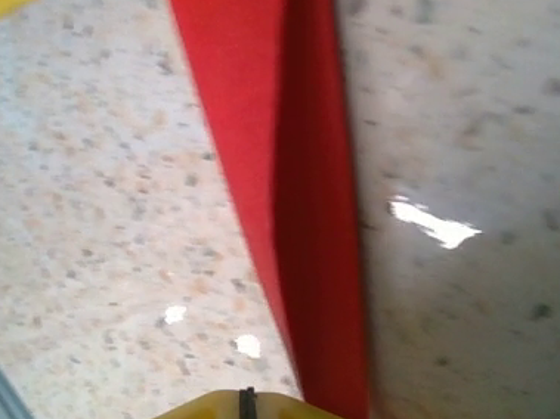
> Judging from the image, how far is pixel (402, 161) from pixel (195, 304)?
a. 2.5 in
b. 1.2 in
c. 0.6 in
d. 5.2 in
a
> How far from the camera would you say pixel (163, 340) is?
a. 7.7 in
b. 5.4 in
b
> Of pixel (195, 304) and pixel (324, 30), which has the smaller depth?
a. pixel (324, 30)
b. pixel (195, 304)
a
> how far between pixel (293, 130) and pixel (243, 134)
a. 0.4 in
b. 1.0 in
a
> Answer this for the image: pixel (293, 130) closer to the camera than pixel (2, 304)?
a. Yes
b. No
a
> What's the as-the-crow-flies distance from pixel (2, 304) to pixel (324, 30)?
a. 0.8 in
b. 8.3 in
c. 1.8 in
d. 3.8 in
b
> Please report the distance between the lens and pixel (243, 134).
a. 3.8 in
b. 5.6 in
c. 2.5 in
a
